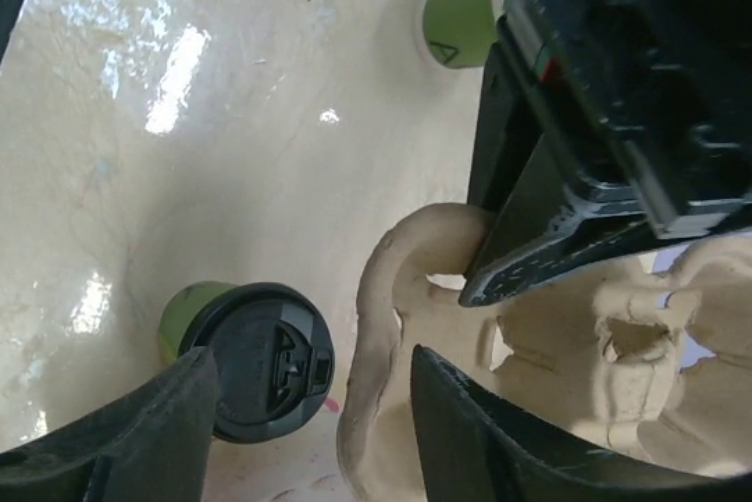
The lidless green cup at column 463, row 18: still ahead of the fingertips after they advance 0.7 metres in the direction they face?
No.

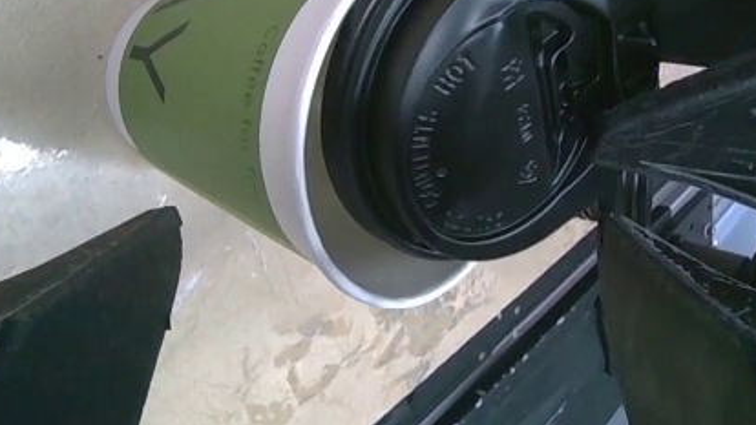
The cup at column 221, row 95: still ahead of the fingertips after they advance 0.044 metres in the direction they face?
No.

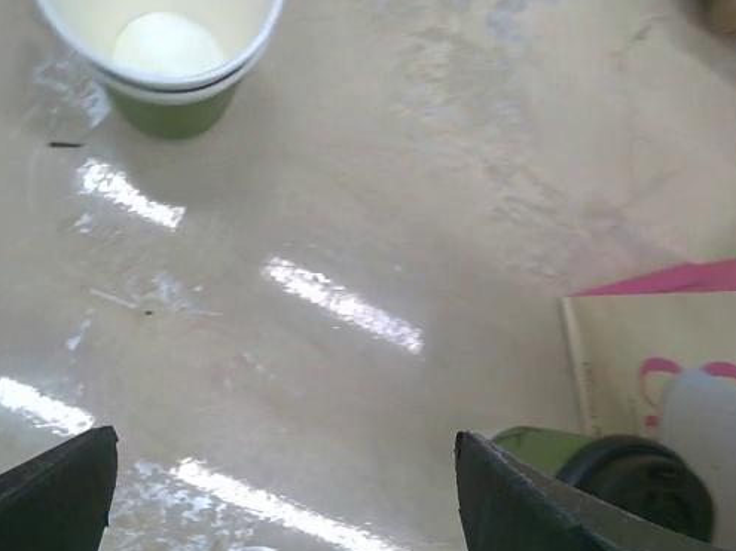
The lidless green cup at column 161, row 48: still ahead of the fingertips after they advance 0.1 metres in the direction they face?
Yes.

